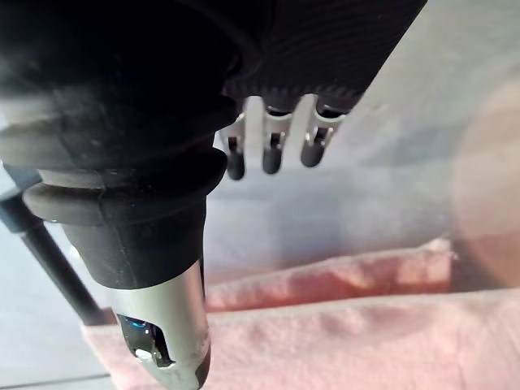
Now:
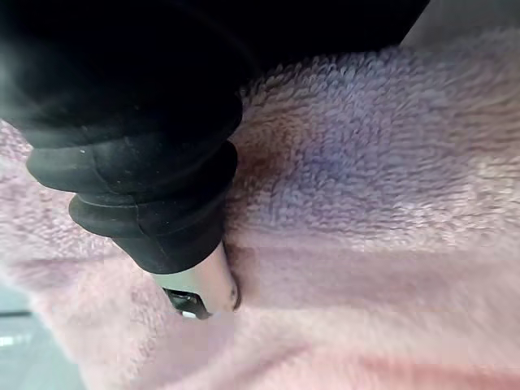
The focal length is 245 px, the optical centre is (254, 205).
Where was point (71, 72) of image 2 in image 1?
on the gripper
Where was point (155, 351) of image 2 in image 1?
out of view
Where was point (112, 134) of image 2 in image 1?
on the gripper
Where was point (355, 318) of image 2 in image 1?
out of view
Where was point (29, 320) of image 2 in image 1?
out of view
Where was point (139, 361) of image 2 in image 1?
out of view
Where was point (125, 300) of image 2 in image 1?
out of view
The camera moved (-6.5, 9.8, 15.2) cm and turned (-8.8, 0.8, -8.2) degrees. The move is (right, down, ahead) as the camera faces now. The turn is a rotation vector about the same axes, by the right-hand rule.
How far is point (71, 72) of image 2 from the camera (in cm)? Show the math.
In image 1: it moves with the camera, so can't triangulate
Depth ≈ 4.0 cm
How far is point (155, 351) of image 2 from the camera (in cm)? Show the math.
In image 1: out of view, so can't triangulate
Depth ≈ 11.6 cm
